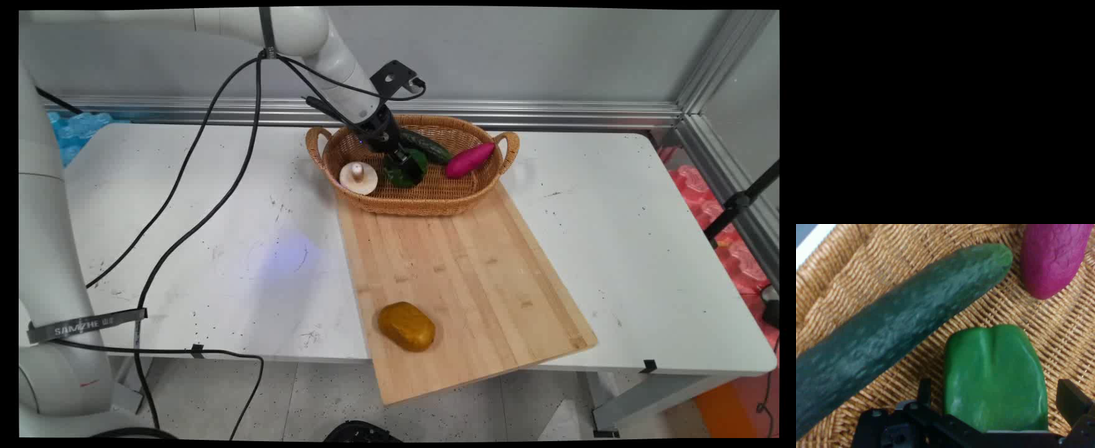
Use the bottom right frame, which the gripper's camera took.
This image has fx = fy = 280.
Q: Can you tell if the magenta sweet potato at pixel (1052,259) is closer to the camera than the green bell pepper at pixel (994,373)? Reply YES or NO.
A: NO
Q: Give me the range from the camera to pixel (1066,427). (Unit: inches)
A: Approximately 9 inches.
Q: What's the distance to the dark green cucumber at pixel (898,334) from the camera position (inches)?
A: Its depth is about 6 inches.
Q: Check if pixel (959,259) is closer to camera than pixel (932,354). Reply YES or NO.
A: YES
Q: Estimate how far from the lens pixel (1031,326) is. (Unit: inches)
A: Maybe 9 inches.
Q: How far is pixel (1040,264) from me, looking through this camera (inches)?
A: Pixel (1040,264) sits about 8 inches away.
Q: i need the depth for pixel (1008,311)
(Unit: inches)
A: Roughly 9 inches from the viewpoint.
